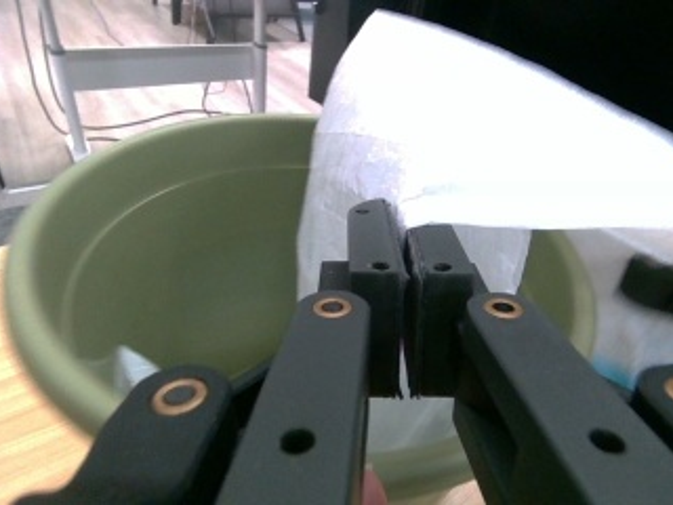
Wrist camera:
What depth would a depth sensor at the camera report for pixel [257, 110] (meters)? I'd estimate 2.079 meters.
Pixel [518, 348] is how far from pixel [45, 291] (meters)? 0.154 meters
Which is closest to the camera between pixel [663, 310] and pixel [444, 24]? The closer one is pixel [663, 310].
Based on this photo, what's the distance between pixel [198, 301] and pixel [257, 110] (meters)? Around 1.931 meters, point to point.
How far away from the viewer does pixel [518, 348] sit (meters)? It's roughly 0.064 meters from the lens.
Which of pixel [45, 291] and pixel [150, 346] is at the greater distance from the camera? Pixel [150, 346] is further.
Quick one: depth of pixel [198, 301] (meters)? Around 0.287 meters.
In three-dimensional space, how far apart are pixel [444, 24] and pixel [150, 346] (meters)? approx 1.467 meters
